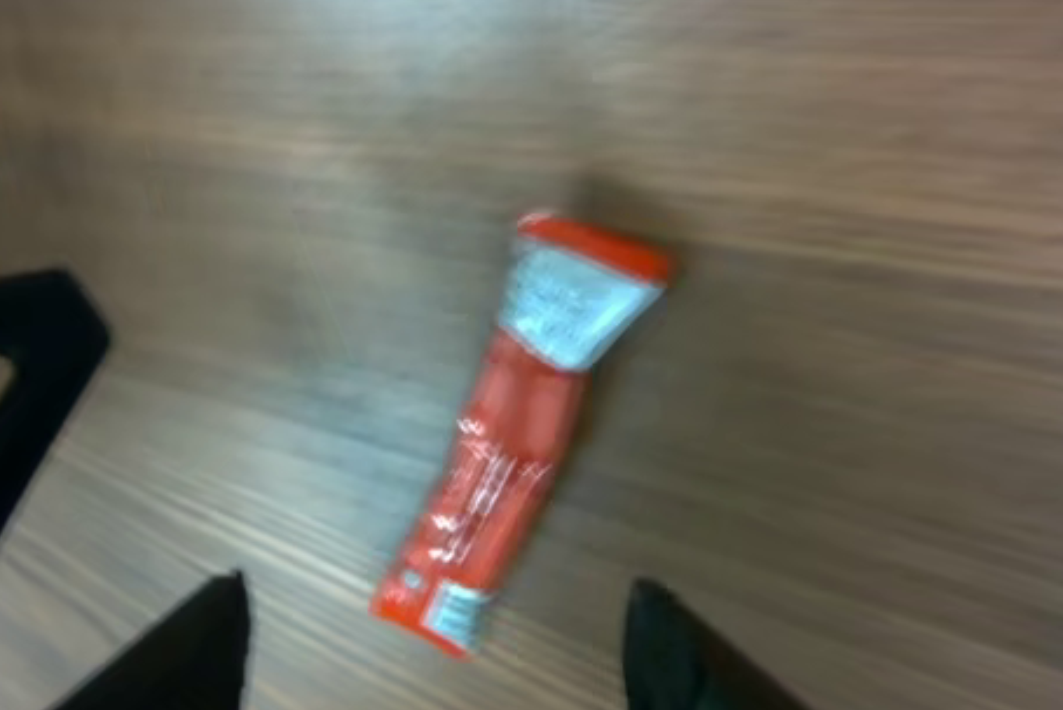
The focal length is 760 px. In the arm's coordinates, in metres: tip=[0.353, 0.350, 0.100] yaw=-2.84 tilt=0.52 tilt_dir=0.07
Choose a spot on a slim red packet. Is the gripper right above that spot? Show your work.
Slim red packet: at (591, 275)
Spot straight below the gripper: (655, 355)
Offset right in the image ≈ -0.013 m
Offset up in the image ≈ 0.021 m
Image right, in the arm's axes = (cos(yaw), sin(yaw)) = (cos(-2.84), sin(-2.84)) = (-0.955, -0.297)
Image up, in the arm's axes = (-sin(yaw), cos(yaw)) = (0.297, -0.955)
Move = offset right × image right + offset up × image up = -0.013 × (-0.955, -0.297) + 0.021 × (0.297, -0.955) = (0.019, -0.016) m
Goal = tip + move = (0.353, 0.350) + (0.019, -0.016) = (0.372, 0.334) m
Distance to move = √(0.019² + (-0.016)²) = 0.025 m
Lined up (within 0.02 m)? 0.025 ≥ 0.02, so no
